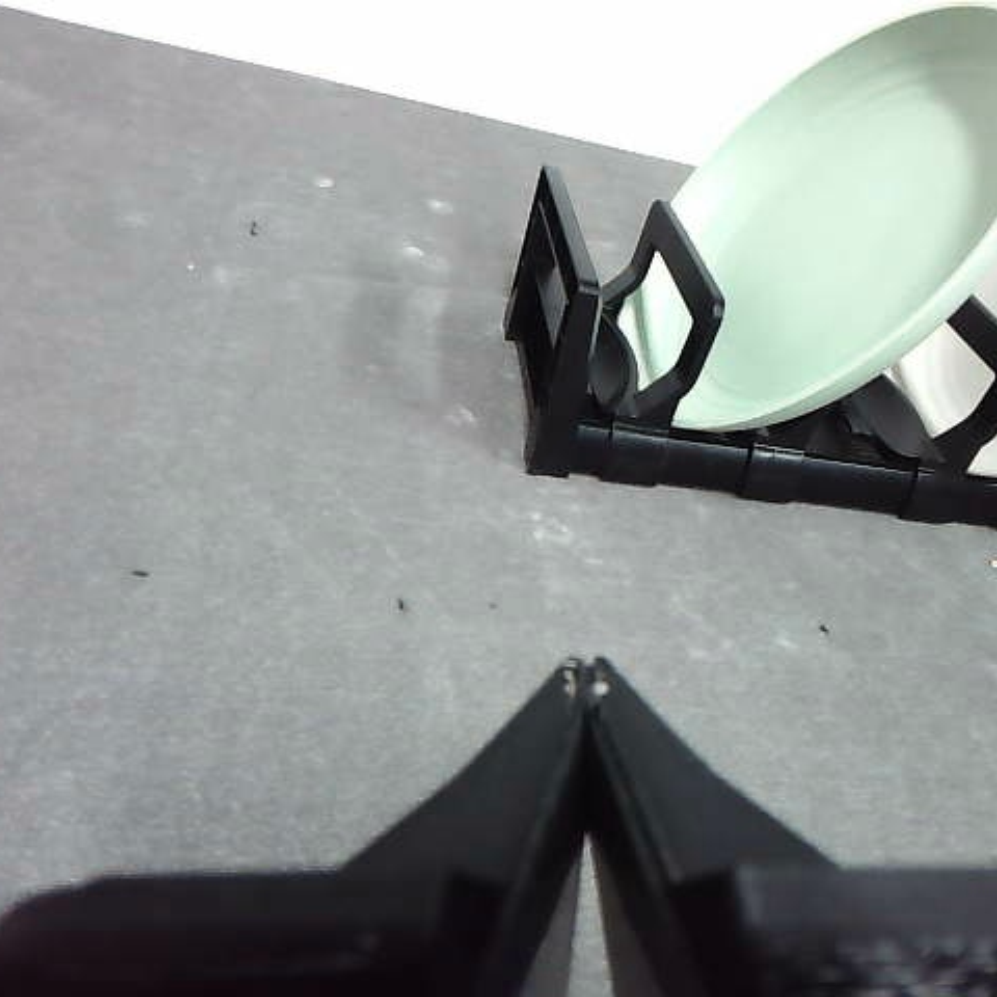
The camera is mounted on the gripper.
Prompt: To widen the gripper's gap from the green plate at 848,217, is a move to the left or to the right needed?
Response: Left.

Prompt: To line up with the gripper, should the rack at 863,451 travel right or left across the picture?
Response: Left.

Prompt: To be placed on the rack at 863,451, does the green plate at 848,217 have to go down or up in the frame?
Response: Down.

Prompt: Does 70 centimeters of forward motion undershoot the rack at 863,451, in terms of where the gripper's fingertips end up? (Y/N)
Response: N.

